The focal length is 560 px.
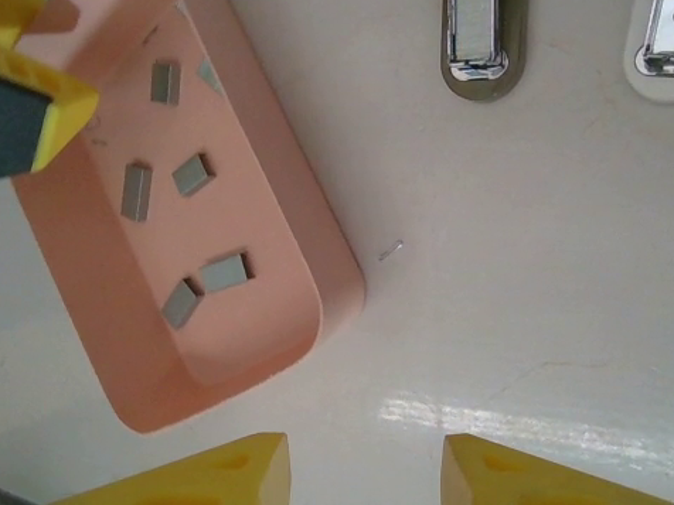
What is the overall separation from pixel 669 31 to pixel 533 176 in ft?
0.19

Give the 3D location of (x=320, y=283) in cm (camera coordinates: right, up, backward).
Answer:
(-0.5, -1.0, -18.5)

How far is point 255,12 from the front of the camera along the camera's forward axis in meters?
0.24

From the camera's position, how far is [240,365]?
0.26 meters

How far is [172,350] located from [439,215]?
0.516 feet

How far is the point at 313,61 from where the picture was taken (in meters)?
0.23

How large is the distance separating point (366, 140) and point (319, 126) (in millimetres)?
22

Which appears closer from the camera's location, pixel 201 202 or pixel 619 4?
pixel 619 4

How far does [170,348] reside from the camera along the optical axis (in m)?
0.28

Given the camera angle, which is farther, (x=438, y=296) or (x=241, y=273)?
(x=241, y=273)

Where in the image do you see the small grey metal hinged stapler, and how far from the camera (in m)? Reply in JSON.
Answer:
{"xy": [475, 23], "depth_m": 0.175}

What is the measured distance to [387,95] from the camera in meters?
0.21

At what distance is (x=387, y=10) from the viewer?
20.7cm

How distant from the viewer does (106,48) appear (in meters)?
0.27

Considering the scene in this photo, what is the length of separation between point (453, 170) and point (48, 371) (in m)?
0.29

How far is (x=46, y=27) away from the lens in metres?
0.25

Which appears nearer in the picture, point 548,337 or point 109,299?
point 548,337

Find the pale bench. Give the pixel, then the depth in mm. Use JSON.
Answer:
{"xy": [588, 292], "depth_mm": 182}

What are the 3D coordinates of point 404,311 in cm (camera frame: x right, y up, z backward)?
(2.7, -2.4, -21.9)
